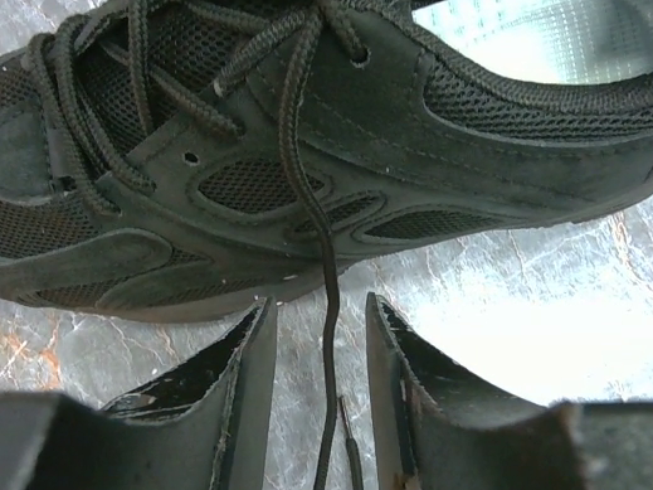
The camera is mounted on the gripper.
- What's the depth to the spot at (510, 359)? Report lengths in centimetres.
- roughly 19.3cm
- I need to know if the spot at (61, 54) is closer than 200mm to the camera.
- yes
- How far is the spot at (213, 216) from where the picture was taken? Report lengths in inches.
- roughly 5.0in
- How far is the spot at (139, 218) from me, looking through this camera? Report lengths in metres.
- roughly 0.131m
